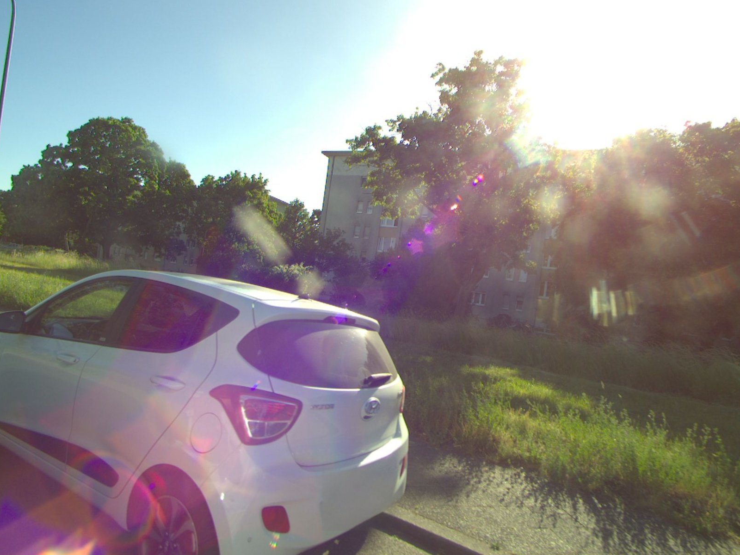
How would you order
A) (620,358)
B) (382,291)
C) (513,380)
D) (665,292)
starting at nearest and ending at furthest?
(513,380)
(620,358)
(665,292)
(382,291)

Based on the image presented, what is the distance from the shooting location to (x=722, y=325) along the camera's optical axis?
22372 millimetres

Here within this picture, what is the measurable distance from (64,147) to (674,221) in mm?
56439

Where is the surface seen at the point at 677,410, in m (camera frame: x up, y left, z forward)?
(-2.35, -5.60, 8.35)

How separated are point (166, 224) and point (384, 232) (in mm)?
23859

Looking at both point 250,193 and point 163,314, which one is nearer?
point 163,314

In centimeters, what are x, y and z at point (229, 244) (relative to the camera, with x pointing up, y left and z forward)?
(365, 1646, 5310)

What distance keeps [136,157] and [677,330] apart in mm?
49863

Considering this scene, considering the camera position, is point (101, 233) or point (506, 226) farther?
point (101, 233)

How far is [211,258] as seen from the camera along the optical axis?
62.0 m

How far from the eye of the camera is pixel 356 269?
38.0 m

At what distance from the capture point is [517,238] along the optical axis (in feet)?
56.9

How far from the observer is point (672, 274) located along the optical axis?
20.8 m

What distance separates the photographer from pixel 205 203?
5078 centimetres

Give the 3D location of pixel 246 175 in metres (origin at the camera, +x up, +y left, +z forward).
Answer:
(11.76, 14.91, 55.15)

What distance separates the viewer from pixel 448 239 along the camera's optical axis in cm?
1786

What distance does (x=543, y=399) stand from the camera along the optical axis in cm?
761

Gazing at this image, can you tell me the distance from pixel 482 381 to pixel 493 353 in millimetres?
4534

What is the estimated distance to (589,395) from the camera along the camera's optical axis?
887 centimetres

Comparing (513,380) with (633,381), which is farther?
(633,381)

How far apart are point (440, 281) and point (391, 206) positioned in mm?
13112

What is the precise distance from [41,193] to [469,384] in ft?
189

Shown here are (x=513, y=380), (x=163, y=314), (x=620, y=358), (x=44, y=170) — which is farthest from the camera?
(x=44, y=170)
